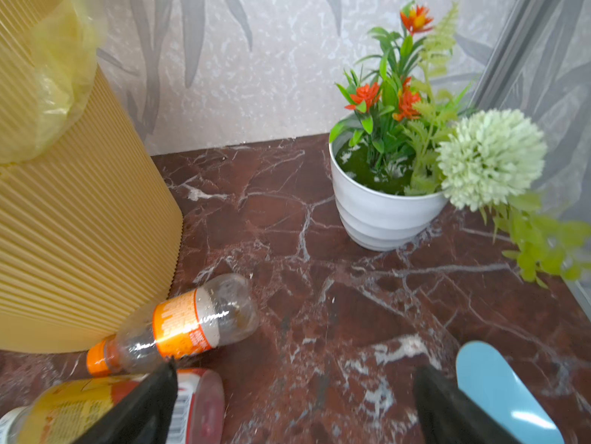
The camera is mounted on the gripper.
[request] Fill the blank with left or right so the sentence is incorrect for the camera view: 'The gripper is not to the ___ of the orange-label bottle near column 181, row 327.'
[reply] right
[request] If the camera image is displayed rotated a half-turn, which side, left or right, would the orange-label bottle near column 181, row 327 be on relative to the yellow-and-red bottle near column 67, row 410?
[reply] left
